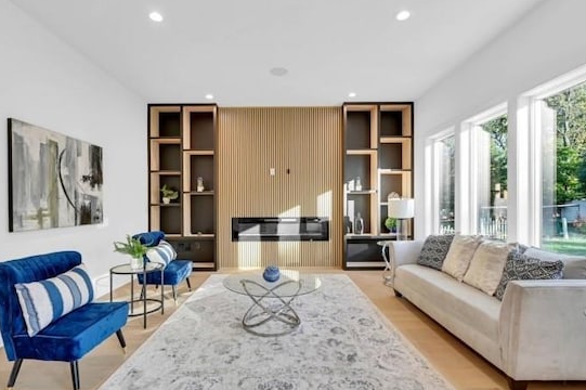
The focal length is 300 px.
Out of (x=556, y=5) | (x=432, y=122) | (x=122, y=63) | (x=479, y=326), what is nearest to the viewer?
(x=479, y=326)

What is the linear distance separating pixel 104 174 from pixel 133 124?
122cm

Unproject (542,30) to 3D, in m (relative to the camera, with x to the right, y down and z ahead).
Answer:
(2.27, -1.49, 2.93)

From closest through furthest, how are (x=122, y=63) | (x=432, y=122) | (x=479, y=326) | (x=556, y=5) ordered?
(x=479, y=326), (x=556, y=5), (x=122, y=63), (x=432, y=122)

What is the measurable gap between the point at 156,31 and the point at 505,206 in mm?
4311

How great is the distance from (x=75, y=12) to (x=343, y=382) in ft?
12.9

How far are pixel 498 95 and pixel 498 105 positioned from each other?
127 millimetres

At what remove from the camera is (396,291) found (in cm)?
400

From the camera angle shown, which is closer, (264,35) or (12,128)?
(12,128)

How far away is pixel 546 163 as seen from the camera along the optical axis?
3157mm

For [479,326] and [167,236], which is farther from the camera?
[167,236]

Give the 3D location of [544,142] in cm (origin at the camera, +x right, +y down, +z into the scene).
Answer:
(252, -52, 319)

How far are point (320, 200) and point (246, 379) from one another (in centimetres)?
402

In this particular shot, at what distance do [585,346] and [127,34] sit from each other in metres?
4.64

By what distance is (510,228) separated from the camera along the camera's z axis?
3.33 metres

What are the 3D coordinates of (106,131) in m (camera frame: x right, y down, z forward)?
(-2.59, -0.88, 4.17)

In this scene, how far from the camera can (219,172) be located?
572 centimetres

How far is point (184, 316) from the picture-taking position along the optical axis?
319 centimetres

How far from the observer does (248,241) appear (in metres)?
5.72

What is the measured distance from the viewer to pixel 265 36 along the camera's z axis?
11.0 feet

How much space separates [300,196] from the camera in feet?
18.9

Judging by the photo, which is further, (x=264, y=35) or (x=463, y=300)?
(x=264, y=35)

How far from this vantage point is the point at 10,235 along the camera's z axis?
8.51 feet
